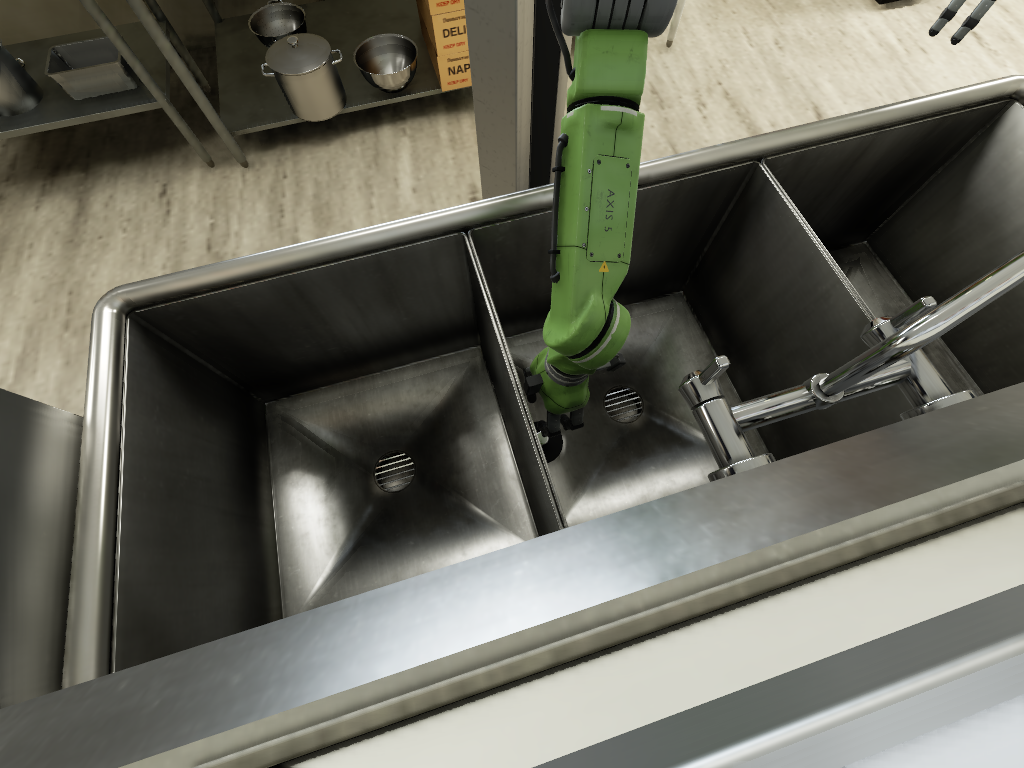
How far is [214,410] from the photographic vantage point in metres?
0.76

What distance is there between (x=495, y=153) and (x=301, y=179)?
1.23 m

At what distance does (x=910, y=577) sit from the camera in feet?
0.56

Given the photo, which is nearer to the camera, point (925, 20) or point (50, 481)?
point (50, 481)

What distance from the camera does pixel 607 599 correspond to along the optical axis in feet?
0.71

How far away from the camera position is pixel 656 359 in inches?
38.73

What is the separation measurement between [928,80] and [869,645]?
3.13 m

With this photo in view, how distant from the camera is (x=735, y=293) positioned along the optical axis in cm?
86.5

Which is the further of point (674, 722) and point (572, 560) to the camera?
point (572, 560)

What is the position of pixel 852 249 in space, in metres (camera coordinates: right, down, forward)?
(0.841, -0.332, 1.094)

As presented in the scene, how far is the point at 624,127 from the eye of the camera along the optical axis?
408 mm

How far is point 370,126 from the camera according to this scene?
2.00m

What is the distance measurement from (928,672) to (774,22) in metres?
3.17

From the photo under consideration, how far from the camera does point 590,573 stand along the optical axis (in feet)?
0.77

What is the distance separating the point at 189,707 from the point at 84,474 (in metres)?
0.45

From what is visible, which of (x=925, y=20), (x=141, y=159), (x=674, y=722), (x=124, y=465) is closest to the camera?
(x=674, y=722)

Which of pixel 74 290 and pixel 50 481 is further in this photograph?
pixel 74 290

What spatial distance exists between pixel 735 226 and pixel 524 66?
0.52 metres

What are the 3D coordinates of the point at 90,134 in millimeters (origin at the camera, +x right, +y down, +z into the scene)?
(-1905, -1128, 2002)

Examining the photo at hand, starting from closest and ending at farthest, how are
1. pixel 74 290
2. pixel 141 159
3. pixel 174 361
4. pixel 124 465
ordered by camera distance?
pixel 124 465 < pixel 174 361 < pixel 74 290 < pixel 141 159

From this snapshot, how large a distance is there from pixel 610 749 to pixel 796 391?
42.4 cm

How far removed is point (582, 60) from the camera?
378 mm

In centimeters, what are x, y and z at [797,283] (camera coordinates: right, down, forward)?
(45.7, -16.1, 71.0)
